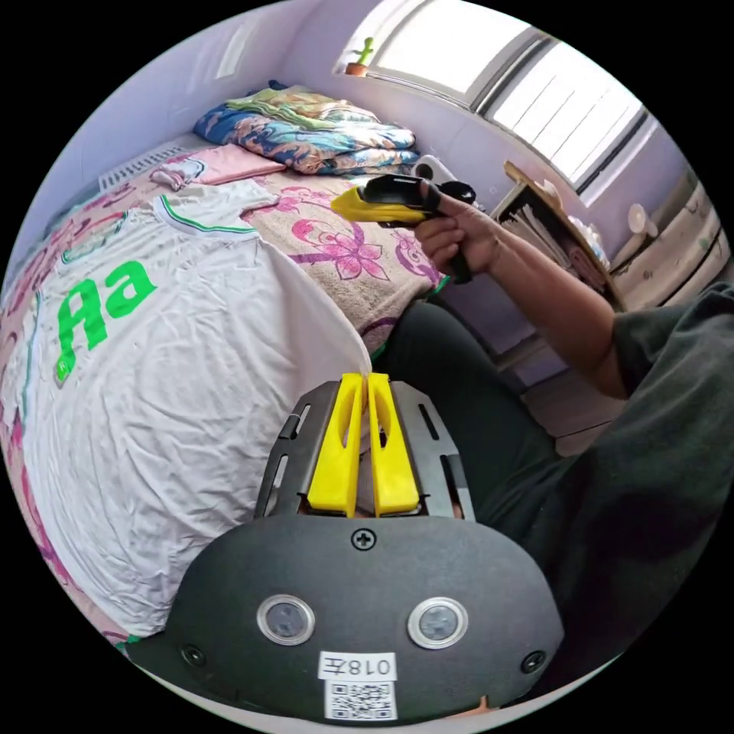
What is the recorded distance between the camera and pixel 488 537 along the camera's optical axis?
0.143ft

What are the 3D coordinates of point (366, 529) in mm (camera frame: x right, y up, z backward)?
(-1, -41, -49)

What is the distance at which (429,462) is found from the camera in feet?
0.24

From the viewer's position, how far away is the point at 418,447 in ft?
0.26

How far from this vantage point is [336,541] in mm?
45

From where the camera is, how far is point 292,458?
0.241 ft

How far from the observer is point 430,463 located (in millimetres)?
72

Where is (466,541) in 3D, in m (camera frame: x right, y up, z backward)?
(0.026, -0.045, -0.044)

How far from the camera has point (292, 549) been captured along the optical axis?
43 mm

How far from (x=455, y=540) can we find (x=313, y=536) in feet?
0.12

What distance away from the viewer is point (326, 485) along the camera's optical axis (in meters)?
0.07

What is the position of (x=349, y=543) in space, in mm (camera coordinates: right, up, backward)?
(-5, -43, -45)

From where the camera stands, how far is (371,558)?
4.2 cm
